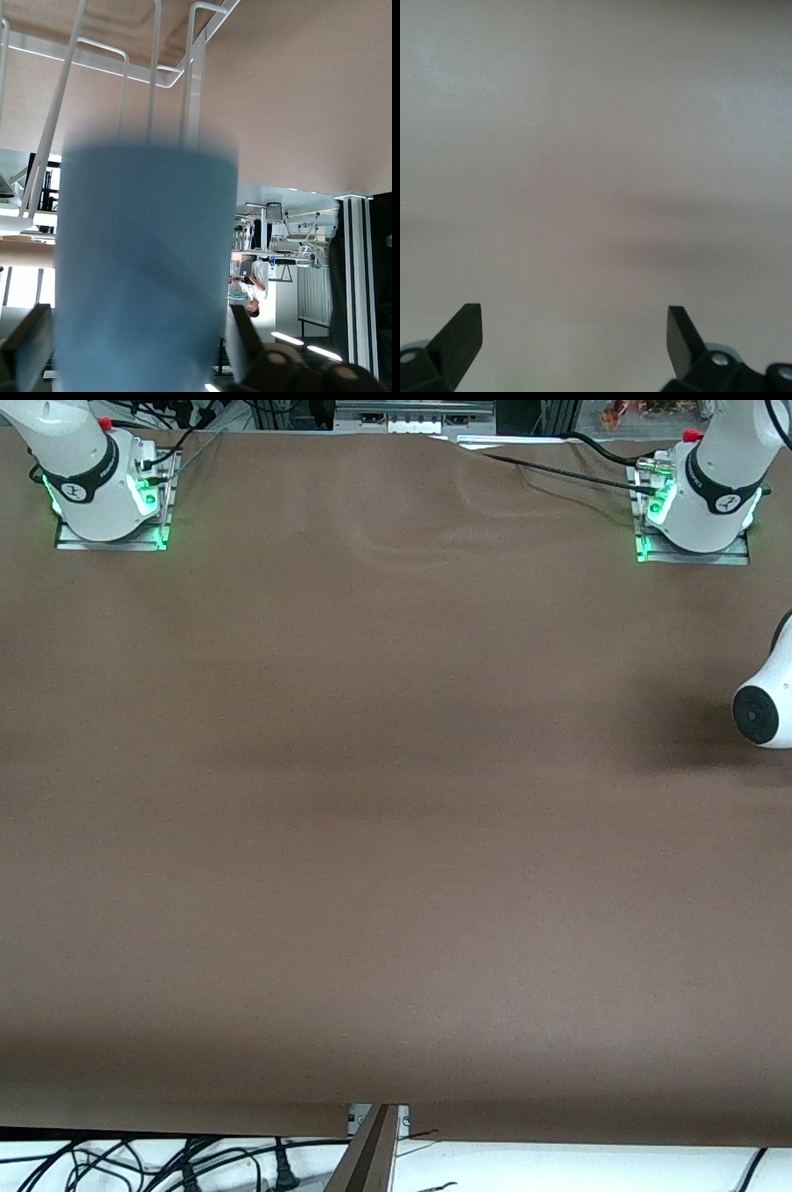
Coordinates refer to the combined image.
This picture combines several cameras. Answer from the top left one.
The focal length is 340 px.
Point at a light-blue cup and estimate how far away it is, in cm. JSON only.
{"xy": [143, 262], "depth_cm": 10.6}
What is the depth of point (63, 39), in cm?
25.7
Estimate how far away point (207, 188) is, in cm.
11.3
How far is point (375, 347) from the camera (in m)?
0.732
